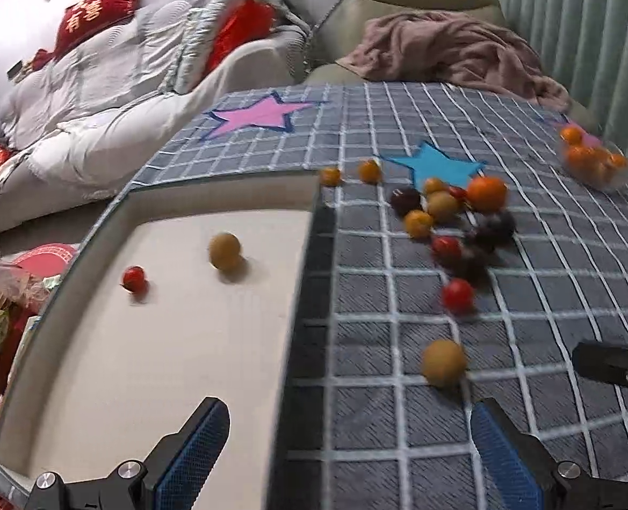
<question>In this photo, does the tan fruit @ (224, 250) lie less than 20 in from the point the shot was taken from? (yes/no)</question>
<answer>Yes</answer>
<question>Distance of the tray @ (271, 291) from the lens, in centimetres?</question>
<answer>22.8</answer>
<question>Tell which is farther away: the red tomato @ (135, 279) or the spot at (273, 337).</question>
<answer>red tomato @ (135, 279)</answer>
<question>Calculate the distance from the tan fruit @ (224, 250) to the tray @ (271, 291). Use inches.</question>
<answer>1.8</answer>
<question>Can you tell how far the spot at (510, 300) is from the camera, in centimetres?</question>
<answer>20.4</answer>
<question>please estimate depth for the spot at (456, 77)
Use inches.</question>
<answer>33.5</answer>
